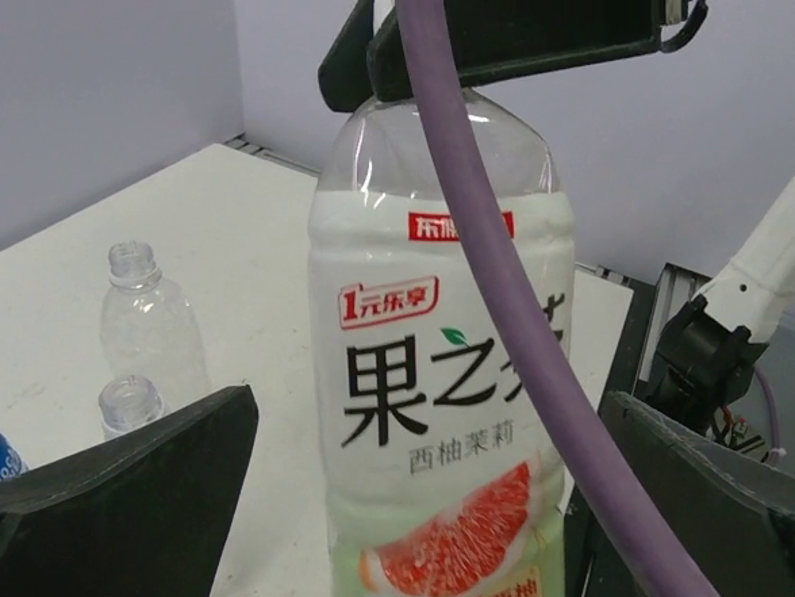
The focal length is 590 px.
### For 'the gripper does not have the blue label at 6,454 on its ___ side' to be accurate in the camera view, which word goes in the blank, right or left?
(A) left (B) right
(B) right

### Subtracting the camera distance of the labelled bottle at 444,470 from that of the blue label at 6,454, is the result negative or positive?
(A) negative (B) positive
(B) positive

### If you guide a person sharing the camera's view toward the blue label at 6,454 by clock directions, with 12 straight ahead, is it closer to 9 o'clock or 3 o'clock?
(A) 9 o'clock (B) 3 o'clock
(A) 9 o'clock

